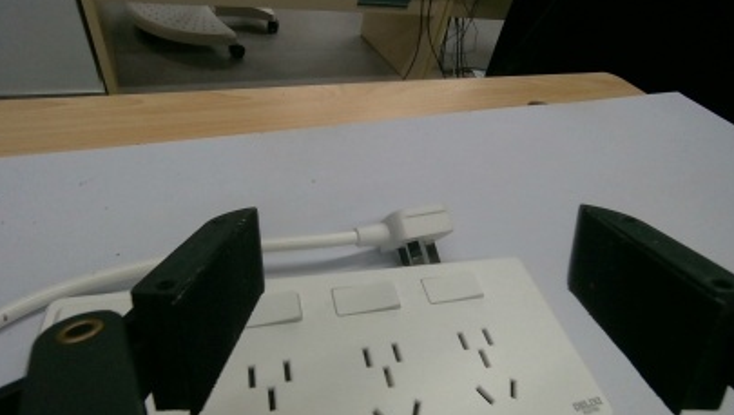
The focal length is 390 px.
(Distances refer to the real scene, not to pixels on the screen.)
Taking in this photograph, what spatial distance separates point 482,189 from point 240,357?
21.2cm

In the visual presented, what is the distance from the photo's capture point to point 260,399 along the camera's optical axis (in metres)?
0.139

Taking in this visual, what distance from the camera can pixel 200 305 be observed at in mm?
71

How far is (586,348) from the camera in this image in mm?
212

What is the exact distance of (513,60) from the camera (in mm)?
1439

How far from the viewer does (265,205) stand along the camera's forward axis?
23.9cm

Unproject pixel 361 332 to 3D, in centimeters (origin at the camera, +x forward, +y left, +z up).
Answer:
(16.5, 0.2, -5.2)

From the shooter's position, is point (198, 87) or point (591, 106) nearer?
point (591, 106)

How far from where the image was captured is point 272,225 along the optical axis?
229 mm

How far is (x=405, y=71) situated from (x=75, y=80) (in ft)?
3.914

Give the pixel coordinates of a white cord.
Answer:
(98,281)

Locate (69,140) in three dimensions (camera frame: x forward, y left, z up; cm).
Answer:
(27.4, 20.6, 4.7)

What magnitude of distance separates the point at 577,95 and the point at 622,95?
9.6 cm

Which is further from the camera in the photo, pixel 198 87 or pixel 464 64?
pixel 464 64

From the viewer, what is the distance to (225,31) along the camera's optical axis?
155.2 cm

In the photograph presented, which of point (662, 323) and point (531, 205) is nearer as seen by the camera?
point (662, 323)

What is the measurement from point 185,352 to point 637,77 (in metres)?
1.313

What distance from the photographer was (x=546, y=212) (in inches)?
11.43
